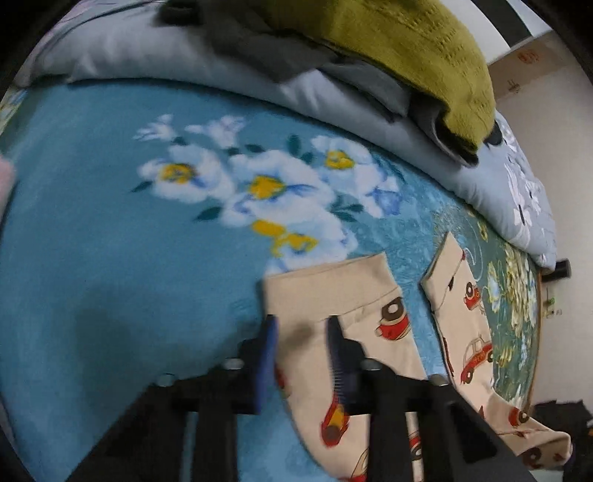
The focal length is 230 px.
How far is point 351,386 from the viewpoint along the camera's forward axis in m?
0.071

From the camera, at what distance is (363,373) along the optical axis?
74 millimetres

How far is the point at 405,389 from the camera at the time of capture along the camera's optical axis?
6.4 cm

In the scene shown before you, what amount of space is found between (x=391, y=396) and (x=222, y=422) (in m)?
0.053

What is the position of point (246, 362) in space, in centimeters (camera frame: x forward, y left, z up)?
(7.8, 2.0, -4.1)

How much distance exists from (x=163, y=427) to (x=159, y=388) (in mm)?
19

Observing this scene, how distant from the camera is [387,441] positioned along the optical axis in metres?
0.042

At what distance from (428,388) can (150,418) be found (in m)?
0.095

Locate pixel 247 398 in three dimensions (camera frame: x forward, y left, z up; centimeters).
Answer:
(6.1, 1.7, -4.6)

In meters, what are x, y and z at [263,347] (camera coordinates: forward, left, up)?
(0.088, 0.015, -0.038)

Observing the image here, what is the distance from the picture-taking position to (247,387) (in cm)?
6.6

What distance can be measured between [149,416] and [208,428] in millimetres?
23

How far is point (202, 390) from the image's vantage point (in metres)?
0.061

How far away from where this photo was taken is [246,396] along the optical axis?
62 mm

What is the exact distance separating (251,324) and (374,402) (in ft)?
0.284

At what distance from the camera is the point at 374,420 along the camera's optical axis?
51 millimetres

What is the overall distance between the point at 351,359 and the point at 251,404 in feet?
0.139

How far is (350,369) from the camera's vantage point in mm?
76
